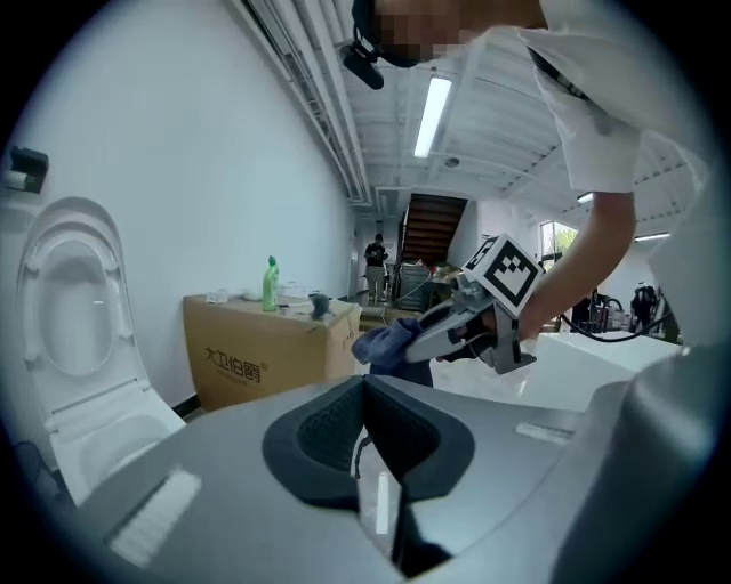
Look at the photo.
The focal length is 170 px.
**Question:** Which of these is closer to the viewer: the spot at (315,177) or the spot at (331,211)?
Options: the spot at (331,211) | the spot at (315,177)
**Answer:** the spot at (315,177)

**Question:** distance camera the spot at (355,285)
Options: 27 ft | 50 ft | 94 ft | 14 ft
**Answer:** 14 ft

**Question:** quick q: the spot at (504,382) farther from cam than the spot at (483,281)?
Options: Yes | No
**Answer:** Yes

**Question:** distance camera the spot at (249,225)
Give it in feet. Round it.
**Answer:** 3 ft.

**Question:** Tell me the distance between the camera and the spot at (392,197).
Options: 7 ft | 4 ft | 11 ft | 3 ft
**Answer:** 11 ft

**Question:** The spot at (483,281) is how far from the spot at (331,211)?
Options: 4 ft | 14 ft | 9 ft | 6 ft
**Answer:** 9 ft

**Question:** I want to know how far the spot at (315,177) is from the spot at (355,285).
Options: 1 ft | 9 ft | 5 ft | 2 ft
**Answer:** 9 ft

